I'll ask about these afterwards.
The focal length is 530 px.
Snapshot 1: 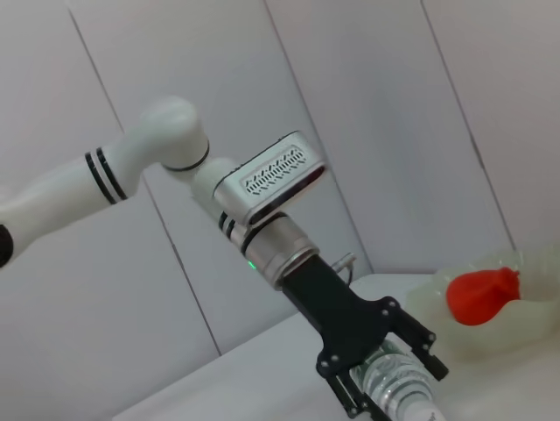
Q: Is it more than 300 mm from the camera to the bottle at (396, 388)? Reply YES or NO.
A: YES
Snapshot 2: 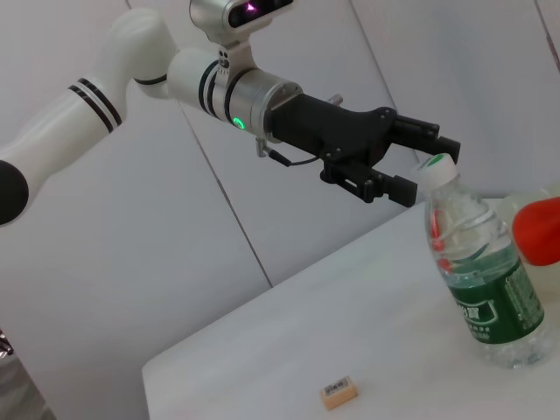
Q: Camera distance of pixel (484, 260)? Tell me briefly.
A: Pixel (484, 260) appears at a camera distance of 414 mm.
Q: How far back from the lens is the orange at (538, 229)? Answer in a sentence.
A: The orange at (538, 229) lies at roughly 527 mm from the camera.
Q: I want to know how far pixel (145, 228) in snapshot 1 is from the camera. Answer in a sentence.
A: The distance from the camera to pixel (145, 228) in snapshot 1 is 936 mm.
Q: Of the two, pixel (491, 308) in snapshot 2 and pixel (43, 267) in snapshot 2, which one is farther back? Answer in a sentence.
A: Measured from the camera, the farther of pixel (491, 308) in snapshot 2 and pixel (43, 267) in snapshot 2 is pixel (43, 267) in snapshot 2.
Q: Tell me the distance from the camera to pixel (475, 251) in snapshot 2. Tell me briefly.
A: The scene depth at pixel (475, 251) in snapshot 2 is 415 mm.
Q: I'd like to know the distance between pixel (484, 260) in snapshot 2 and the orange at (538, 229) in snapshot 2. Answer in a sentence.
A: The actual distance between pixel (484, 260) in snapshot 2 and the orange at (538, 229) in snapshot 2 is close to 149 mm.
